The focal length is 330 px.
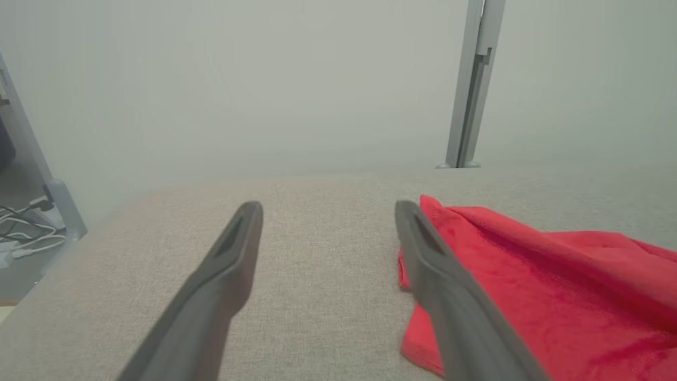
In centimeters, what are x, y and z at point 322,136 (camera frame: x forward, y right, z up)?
(76.5, -3.7, 12.4)

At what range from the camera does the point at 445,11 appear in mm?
648

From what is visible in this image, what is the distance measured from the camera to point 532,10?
651 mm

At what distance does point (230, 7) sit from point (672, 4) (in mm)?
886

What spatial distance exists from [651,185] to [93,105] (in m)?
1.019

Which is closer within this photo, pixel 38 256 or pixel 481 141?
pixel 481 141

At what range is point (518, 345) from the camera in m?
0.061

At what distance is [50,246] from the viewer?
0.952 m

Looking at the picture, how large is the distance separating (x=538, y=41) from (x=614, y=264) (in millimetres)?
613

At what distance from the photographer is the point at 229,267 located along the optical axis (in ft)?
0.251

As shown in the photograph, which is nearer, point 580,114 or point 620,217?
point 620,217

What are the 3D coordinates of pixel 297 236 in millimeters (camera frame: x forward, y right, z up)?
(354, -43, -50)

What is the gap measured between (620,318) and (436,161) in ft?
1.962

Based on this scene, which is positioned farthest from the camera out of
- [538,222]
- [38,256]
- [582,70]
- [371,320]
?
[38,256]

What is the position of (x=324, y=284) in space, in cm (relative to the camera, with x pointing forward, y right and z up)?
(29.1, -1.2, -8.3)

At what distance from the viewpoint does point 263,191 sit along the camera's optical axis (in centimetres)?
45.1

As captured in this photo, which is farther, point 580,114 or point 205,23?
point 580,114

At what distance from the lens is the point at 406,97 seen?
72.9cm

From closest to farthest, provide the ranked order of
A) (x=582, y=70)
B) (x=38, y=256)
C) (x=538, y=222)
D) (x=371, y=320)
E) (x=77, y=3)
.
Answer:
1. (x=371, y=320)
2. (x=538, y=222)
3. (x=77, y=3)
4. (x=582, y=70)
5. (x=38, y=256)

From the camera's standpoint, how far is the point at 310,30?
25.87 inches

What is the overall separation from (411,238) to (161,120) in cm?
78.5

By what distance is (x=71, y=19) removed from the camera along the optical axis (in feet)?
2.047

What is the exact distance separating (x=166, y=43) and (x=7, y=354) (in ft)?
1.955
